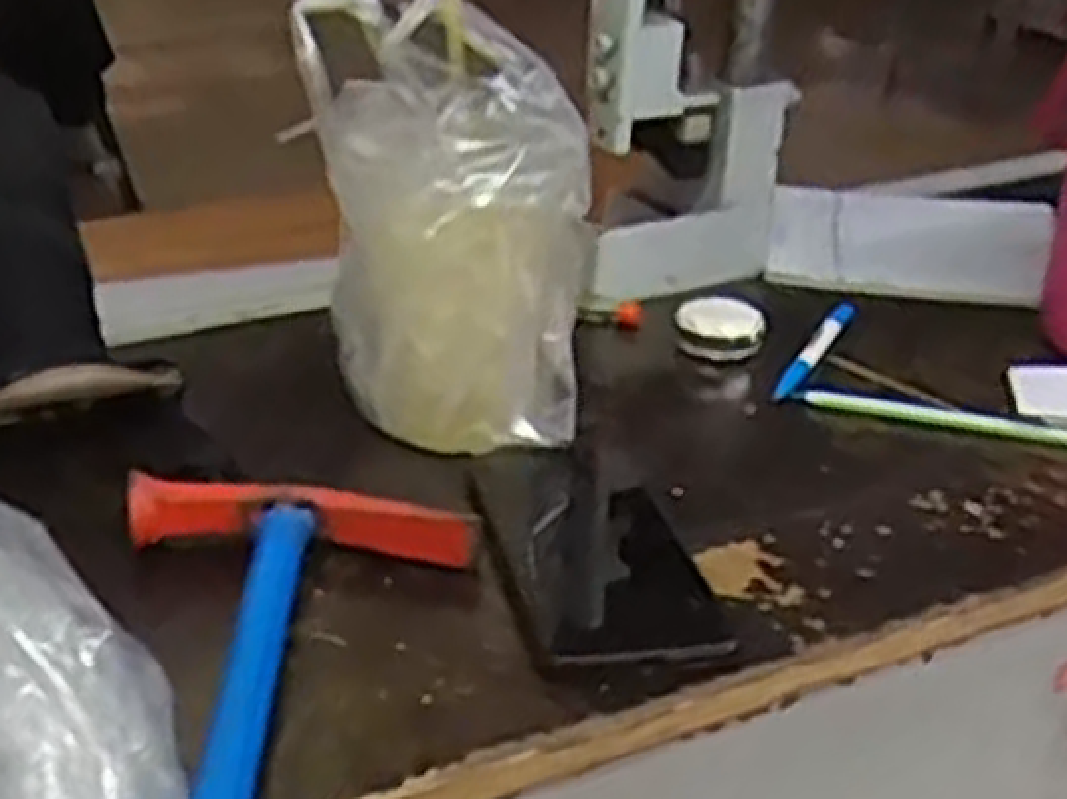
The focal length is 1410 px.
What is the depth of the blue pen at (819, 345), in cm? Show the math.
Edge pixels: (852, 302), (774, 402)
Actual size parallel to the image plane ≈ 7.0 cm
Apparent size = √((852 − 774)² + (402 − 302)²) = 127 px
Distance = focal length × actual size ÷ apparent size = 1410 × 7.0 ÷ 127 = 77.7 cm
